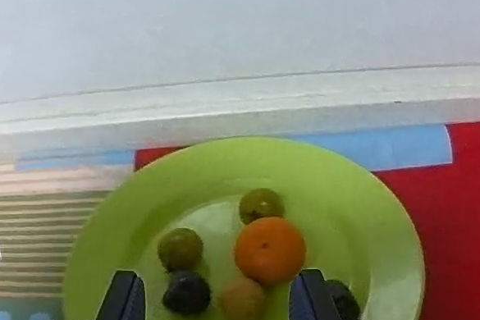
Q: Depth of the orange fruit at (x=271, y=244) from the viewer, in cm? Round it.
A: 28 centimetres
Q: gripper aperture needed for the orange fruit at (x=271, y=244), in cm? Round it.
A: 4 centimetres
